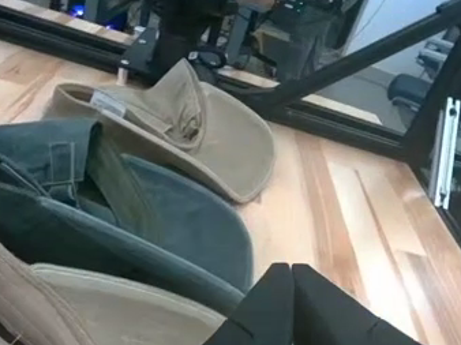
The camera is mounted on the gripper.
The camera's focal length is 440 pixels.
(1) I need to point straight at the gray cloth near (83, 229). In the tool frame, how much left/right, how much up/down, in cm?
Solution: left by 9.1 cm; down by 2.5 cm
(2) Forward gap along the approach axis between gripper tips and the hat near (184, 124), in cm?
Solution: 39.9 cm
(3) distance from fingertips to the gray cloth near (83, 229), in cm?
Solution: 13.5 cm
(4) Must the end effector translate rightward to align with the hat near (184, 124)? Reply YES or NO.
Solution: NO
